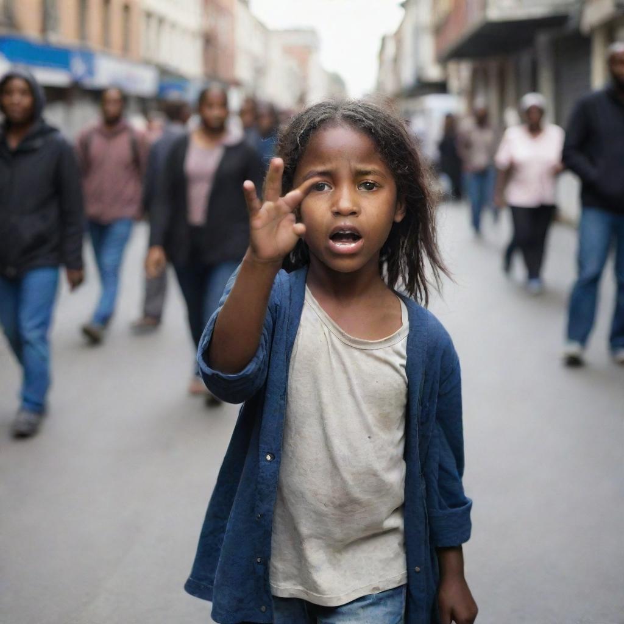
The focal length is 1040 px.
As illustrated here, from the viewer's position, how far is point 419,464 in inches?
91.7

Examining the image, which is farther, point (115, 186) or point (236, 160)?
point (115, 186)

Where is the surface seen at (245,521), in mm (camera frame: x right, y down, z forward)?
(-145, 456, 2248)

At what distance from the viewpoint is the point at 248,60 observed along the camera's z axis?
75500 mm

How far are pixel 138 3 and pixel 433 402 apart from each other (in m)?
38.6

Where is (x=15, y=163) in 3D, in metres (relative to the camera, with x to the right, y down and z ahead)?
(-1.70, -0.85, 5.93)

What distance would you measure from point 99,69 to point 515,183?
22801mm

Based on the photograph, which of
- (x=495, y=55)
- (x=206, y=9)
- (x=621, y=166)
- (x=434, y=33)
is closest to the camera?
(x=621, y=166)

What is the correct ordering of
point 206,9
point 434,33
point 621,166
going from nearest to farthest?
1. point 621,166
2. point 434,33
3. point 206,9

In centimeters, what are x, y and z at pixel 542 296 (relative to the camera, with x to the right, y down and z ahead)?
(233, -16, 1051)

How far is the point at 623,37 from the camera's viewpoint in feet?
52.5

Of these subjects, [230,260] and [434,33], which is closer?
[230,260]

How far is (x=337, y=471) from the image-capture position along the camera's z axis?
88.7 inches

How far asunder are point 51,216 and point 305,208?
4130 millimetres

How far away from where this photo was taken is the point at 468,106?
3641 cm

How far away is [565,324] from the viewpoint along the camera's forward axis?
895 centimetres

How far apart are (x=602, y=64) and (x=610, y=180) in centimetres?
1141

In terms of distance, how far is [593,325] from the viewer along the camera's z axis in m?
7.20

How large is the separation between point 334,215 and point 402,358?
0.36m

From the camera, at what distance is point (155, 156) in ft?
25.7

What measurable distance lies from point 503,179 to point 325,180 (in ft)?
30.9

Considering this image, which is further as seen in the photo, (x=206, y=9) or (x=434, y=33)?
(x=206, y=9)

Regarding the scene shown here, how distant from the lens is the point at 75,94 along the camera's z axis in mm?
29641
